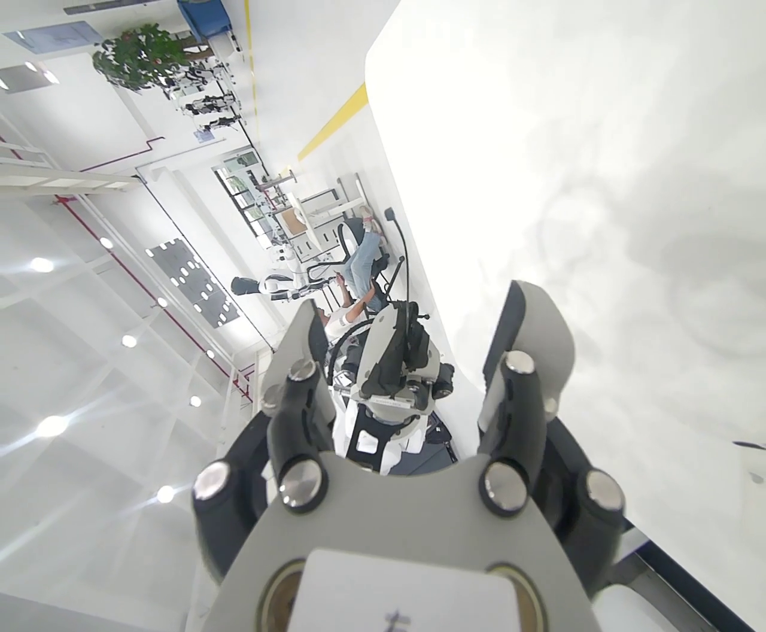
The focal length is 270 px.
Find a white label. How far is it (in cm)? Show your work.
Location: (347, 591)
Edges: (298, 590), (514, 590)
Size in the image = 514 - 298 = 216 px
Actual size ≈ 3.6 cm
Depth = focal length * actual size / size in the image = 270 * 3.6 / 216 = 4.5 cm
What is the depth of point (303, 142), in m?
3.415
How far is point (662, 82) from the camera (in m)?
0.129
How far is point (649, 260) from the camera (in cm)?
17.1
